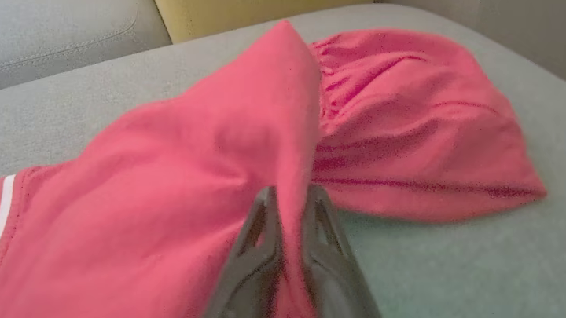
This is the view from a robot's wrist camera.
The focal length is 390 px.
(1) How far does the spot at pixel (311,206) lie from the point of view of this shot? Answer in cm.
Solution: 9.3
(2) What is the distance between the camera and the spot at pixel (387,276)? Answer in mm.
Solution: 179
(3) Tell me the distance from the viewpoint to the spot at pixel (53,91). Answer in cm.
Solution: 34.0
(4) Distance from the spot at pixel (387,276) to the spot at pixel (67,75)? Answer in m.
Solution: 0.347
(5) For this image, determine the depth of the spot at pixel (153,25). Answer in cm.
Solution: 60.5
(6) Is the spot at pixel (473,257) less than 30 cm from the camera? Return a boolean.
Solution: True
